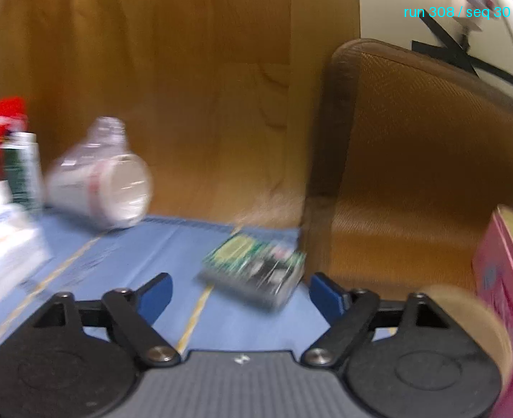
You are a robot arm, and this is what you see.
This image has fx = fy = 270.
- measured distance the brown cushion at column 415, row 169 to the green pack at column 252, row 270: 225 millimeters
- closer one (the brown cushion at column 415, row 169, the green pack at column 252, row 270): The green pack
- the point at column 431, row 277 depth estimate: 210 millimeters
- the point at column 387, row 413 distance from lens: 35 millimeters
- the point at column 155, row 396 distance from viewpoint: 41 millimeters
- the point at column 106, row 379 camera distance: 41 millimeters
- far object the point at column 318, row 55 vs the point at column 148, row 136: The point at column 148, row 136
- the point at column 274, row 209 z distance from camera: 329 millimeters
